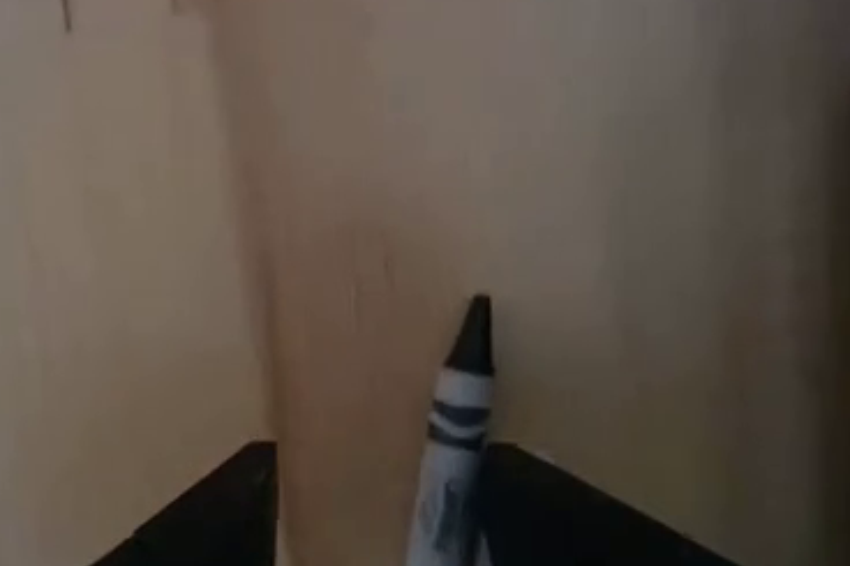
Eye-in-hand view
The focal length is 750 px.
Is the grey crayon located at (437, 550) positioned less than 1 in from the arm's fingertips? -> yep
